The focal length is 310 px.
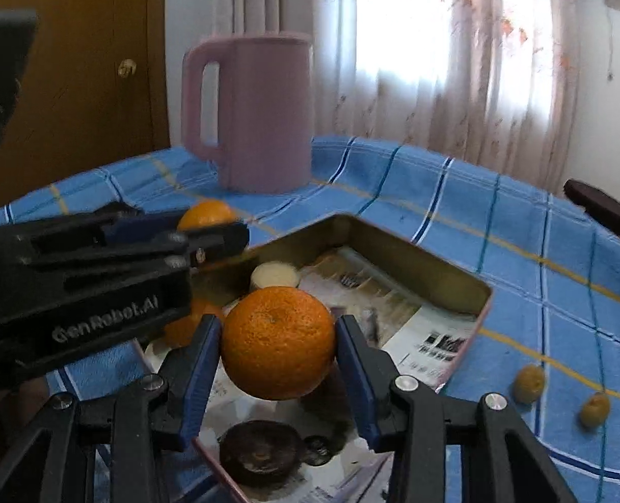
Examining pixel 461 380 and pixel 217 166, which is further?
pixel 217 166

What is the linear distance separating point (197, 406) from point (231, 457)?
2.27 inches

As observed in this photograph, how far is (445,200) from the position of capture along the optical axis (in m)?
0.371

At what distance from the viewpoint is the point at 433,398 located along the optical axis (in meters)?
0.071

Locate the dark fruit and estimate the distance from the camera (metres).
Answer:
[261,451], 0.114 metres

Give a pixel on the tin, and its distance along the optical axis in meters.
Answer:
(440, 278), 0.221 meters

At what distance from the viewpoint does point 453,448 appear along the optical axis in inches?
5.37

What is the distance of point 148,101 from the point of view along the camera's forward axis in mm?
844

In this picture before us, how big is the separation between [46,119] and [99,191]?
0.683 meters

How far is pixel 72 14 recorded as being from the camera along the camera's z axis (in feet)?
1.721

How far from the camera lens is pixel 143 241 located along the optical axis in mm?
150

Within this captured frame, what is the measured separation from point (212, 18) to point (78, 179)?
66.6cm

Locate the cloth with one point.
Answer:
(578,324)

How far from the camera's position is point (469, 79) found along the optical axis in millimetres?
1066

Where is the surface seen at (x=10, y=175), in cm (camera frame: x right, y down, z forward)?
(-93.1, -23.4, 61.9)

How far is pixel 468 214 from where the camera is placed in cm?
35.3

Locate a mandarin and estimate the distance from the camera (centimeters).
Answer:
(278, 343), 10.2 centimeters

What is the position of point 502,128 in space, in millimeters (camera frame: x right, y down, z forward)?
(1048, -638, 1350)

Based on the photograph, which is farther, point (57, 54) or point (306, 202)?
point (57, 54)

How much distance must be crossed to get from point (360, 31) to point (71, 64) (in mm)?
958

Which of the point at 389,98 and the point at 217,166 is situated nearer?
the point at 217,166
